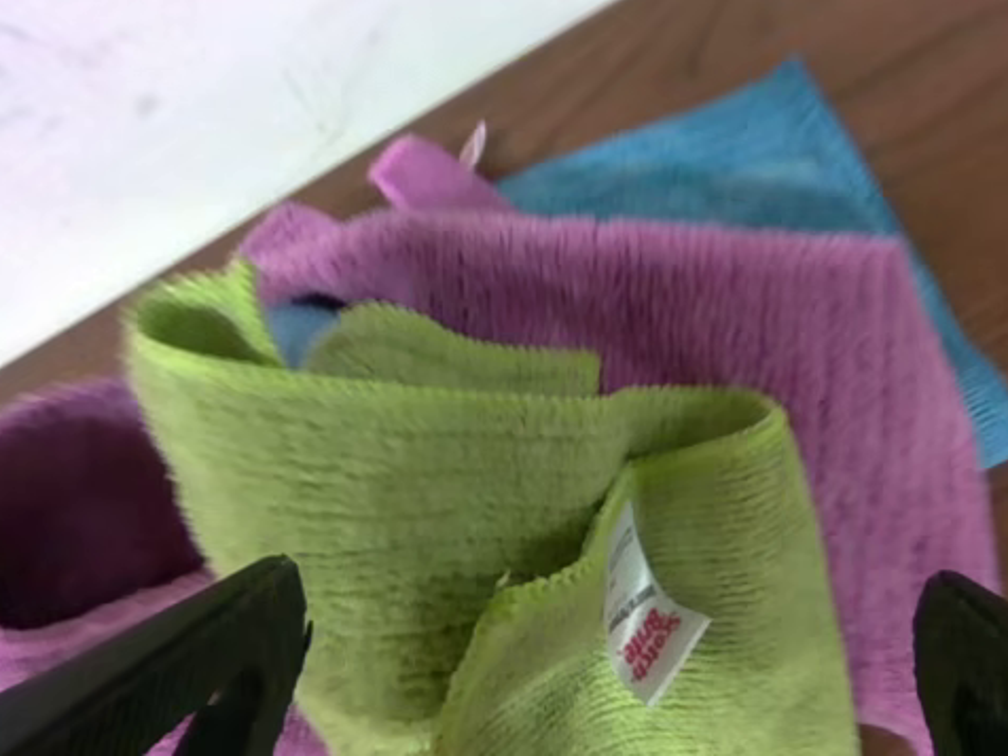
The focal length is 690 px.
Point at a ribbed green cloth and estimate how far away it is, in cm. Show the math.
Location: (426, 462)
Edge pixels: (185, 510), (810, 510)
Size in pixels = 810 - 185 = 625 px
Physical size ≈ 11.9 cm
Depth = focal length * physical size / size in pixels = 690 * 11.9 / 625 = 13.1 cm
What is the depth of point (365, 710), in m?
0.120
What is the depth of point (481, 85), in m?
0.307
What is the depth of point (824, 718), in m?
0.150
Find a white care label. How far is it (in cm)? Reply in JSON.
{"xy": [657, 630], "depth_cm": 14.1}
